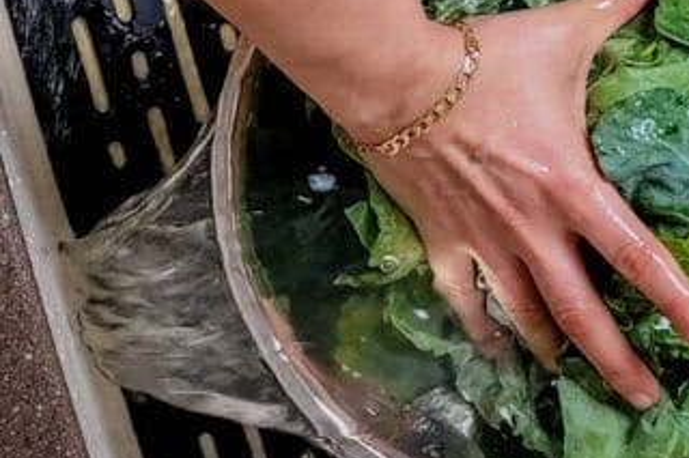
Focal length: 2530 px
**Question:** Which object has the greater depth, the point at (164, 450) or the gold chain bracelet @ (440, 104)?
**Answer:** the point at (164, 450)

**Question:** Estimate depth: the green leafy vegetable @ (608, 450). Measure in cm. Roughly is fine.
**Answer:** 112 cm

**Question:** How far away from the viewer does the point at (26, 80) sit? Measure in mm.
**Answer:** 1273 mm

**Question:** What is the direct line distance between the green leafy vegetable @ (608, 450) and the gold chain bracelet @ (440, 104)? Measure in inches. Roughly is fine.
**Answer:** 7 in

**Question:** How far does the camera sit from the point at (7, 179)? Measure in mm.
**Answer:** 1227 mm

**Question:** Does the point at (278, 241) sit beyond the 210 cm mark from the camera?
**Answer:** no

